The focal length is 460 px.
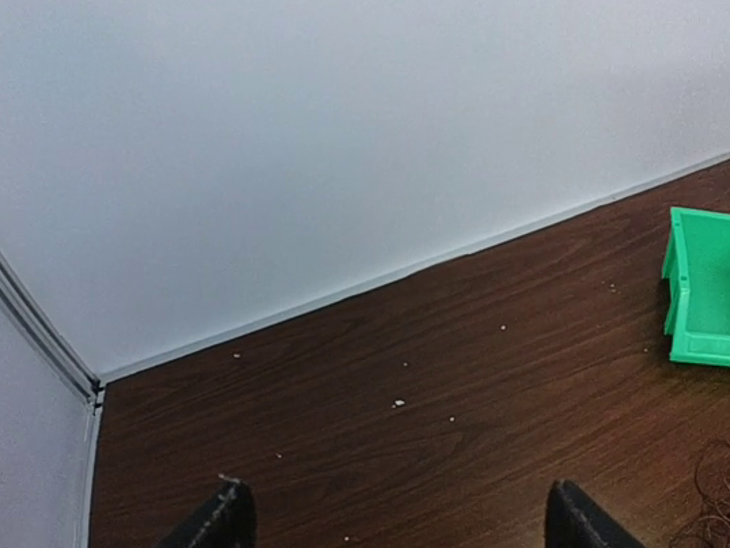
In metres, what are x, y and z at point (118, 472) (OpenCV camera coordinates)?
(-0.276, 0.219, 0.427)

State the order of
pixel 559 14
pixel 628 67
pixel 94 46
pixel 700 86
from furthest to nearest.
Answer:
1. pixel 700 86
2. pixel 628 67
3. pixel 559 14
4. pixel 94 46

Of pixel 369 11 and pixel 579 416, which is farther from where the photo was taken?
pixel 369 11

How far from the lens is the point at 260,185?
1.614 ft

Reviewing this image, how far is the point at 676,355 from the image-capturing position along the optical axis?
349 mm

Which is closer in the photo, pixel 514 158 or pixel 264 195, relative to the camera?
pixel 264 195

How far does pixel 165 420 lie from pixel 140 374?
0.328 ft

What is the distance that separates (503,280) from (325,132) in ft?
0.874

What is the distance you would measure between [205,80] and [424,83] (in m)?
0.234

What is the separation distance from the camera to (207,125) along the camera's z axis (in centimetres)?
44.0

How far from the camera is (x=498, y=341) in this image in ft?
1.499

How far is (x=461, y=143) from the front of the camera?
20.60 inches

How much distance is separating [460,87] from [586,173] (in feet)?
0.812

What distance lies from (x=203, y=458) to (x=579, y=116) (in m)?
0.613

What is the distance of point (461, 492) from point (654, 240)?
410mm

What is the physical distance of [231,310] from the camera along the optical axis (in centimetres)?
57.3

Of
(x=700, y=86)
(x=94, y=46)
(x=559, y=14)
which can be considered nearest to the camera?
(x=94, y=46)

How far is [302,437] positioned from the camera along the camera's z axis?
0.423 metres

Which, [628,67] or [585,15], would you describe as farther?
[628,67]

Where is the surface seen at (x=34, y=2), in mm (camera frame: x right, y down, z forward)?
(-325, -259, 311)

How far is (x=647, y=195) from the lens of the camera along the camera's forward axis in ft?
1.926

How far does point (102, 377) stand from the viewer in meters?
0.575

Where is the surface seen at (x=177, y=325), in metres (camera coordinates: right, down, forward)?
(-0.246, 0.067, 0.565)
